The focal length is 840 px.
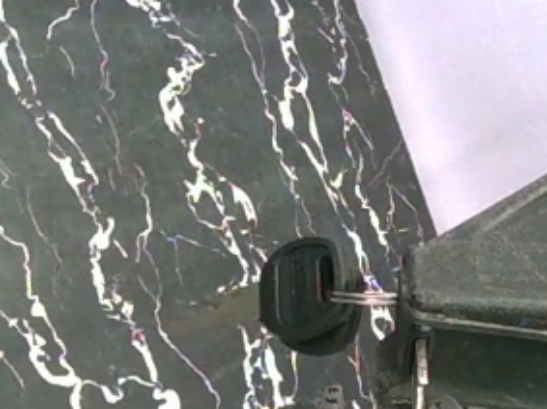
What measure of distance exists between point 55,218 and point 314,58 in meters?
0.277

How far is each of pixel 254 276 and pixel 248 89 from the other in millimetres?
131

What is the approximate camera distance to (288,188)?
1.963 ft

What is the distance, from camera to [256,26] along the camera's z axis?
2.036ft

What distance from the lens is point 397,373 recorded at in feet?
0.509

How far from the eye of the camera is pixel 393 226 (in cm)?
68.1

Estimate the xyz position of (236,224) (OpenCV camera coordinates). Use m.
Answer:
(-0.022, 0.014, 0.552)

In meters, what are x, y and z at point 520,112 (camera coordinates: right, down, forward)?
(0.205, -0.076, 0.683)

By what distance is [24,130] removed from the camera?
1.511 ft

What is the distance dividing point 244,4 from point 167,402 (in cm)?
29.2

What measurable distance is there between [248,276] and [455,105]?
277 millimetres

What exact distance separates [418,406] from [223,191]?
415 millimetres

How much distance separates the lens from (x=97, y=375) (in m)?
0.446

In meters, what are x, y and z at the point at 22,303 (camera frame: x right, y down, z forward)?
(-0.122, 0.050, 0.429)

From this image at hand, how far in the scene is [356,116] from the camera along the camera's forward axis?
68.4cm

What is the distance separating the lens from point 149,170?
513 millimetres

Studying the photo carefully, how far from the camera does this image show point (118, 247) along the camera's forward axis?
48.1cm

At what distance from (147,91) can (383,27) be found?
280 mm
